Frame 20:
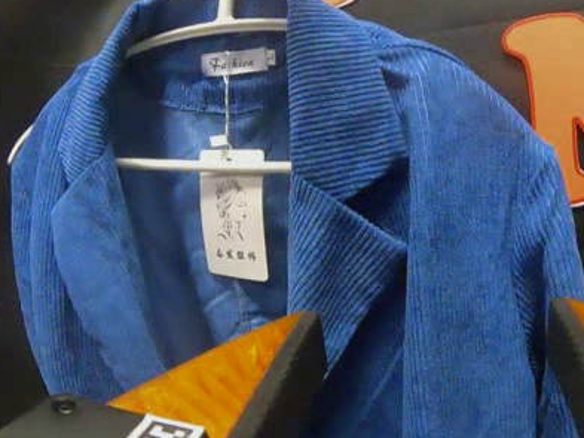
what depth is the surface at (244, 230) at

I'd estimate 31.5 cm.

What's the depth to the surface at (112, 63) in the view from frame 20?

It's 30.1 cm away.

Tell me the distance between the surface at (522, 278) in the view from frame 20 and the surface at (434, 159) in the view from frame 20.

Best guess: 9.1 cm.

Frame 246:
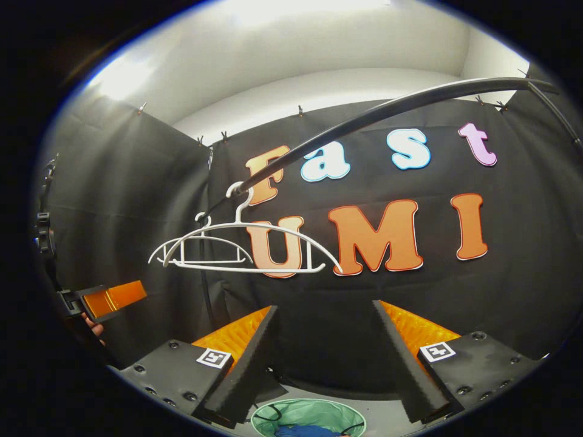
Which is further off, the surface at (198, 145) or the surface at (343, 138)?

the surface at (198, 145)

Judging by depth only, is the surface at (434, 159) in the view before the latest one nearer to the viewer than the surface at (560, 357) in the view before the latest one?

No

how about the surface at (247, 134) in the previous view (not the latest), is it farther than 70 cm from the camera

No

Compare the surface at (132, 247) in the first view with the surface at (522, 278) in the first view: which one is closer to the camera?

It looks like the surface at (522, 278) in the first view is nearer.

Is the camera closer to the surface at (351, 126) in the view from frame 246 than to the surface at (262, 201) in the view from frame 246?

Yes

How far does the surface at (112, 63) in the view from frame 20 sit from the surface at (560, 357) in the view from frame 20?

Straight line: 31.8 cm.

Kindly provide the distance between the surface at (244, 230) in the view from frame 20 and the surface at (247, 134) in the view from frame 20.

Approximately 7.1 cm.

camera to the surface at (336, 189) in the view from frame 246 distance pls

Its depth is about 83.8 cm.

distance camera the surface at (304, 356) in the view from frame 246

Its depth is about 76.4 cm.

